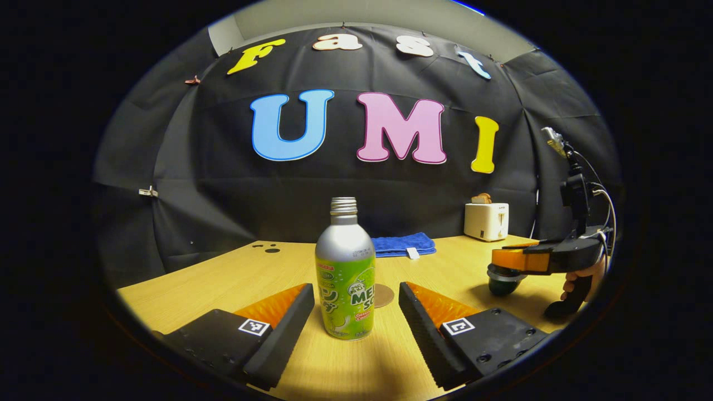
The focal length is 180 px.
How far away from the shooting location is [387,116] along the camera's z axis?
1.855 ft

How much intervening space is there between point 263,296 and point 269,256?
26.5cm

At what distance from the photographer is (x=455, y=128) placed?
0.604 meters

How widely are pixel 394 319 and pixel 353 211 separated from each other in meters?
0.200

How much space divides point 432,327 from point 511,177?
0.973 metres

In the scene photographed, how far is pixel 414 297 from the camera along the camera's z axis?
112 mm

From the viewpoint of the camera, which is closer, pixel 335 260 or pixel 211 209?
pixel 335 260

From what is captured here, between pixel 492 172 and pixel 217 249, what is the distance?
1294 mm

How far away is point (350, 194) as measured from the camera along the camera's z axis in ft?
2.060

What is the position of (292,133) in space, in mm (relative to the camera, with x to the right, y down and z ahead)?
(-235, -276, 550)

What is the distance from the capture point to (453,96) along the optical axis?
0.576 metres

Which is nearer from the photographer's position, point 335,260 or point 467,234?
point 335,260

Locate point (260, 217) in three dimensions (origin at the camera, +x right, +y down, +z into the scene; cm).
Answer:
(-38.1, 5.9, 61.5)

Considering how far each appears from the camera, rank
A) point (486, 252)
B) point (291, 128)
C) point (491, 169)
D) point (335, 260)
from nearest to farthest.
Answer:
point (335, 260) < point (486, 252) < point (291, 128) < point (491, 169)

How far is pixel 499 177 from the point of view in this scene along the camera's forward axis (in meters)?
0.675

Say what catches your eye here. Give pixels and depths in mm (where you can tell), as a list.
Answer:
- wooden table (222, 279): 293 mm
- dark teacup (503, 284)
- water bottle (345, 273)
- round brown coaster (384, 295): 292 mm

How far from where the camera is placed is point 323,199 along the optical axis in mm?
623

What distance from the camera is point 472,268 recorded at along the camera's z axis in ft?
1.180
